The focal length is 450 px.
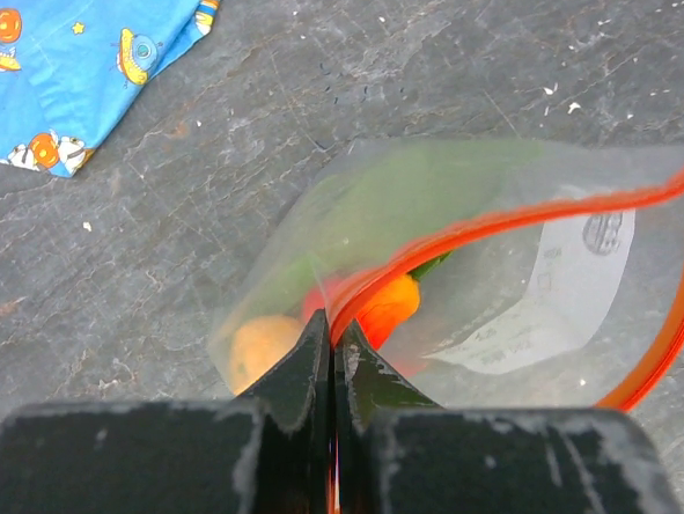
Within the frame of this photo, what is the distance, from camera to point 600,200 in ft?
1.241

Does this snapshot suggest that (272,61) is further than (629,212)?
Yes

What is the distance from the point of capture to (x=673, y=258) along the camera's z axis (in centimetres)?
37.1

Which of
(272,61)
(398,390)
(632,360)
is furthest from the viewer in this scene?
(272,61)

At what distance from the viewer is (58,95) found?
1.383ft

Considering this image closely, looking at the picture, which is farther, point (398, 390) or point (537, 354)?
point (537, 354)

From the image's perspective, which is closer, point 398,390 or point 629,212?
point 398,390

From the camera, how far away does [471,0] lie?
39.5 centimetres

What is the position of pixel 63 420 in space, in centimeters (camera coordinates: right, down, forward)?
(-2.0, 1.2, 3.3)

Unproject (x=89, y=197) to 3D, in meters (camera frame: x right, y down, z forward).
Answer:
(-0.239, -0.057, 0.425)

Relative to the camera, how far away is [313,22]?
16.08 inches

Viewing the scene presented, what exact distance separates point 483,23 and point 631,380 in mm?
328

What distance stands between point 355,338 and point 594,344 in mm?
336

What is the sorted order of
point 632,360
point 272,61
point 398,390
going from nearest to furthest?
point 398,390 → point 632,360 → point 272,61

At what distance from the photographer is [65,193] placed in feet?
1.402

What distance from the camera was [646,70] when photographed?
1.241ft

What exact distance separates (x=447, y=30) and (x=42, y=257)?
43.0 centimetres

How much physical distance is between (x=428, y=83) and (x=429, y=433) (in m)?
0.405

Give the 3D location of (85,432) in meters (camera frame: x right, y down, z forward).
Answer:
(-0.018, 0.013, 0.032)

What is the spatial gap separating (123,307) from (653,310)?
46.4 centimetres

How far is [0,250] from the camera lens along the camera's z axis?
1.419 feet

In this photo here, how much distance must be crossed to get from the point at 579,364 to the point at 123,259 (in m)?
0.414

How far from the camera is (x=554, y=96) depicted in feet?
1.263
